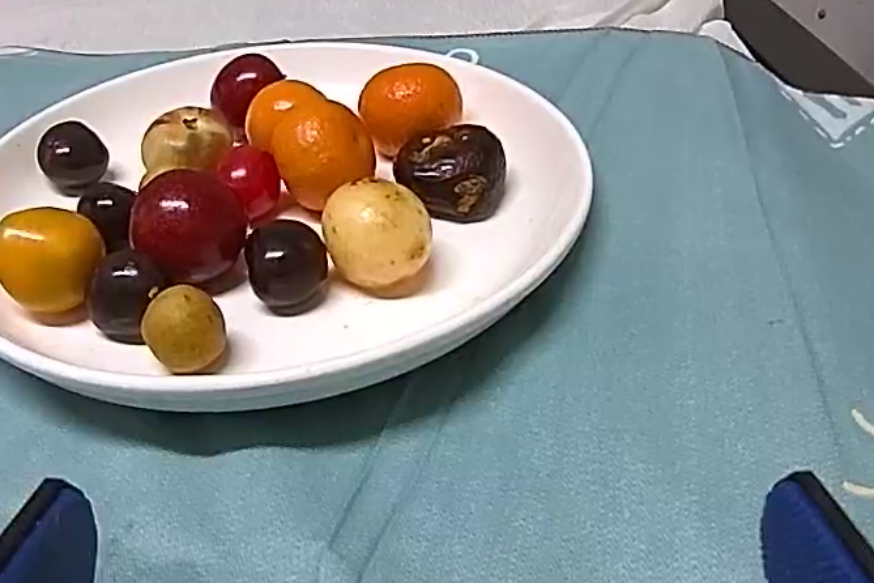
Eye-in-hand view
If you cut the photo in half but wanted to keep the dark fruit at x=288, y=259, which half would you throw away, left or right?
Right.
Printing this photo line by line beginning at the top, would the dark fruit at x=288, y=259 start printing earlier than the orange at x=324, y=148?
No.
